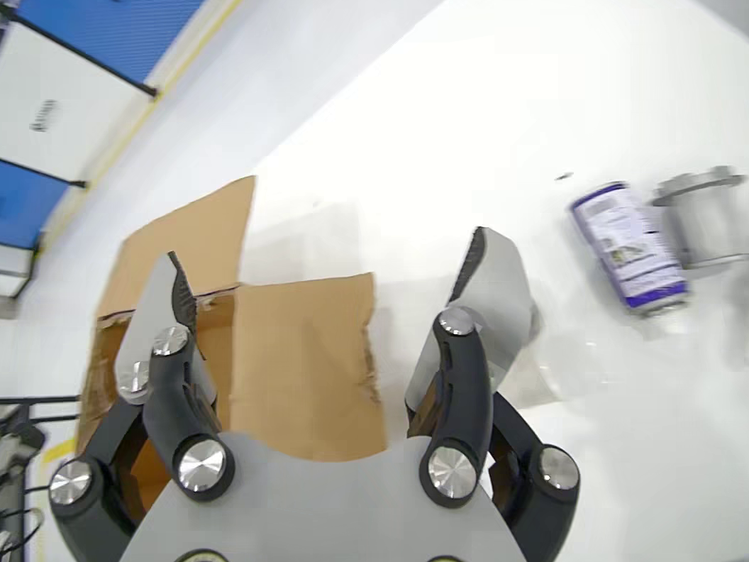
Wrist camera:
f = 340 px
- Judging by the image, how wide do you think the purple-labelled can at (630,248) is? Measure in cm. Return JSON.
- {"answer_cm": 4.7}
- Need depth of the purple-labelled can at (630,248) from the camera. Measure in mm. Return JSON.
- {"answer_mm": 228}
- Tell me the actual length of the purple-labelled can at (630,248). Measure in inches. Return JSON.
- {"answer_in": 3.7}
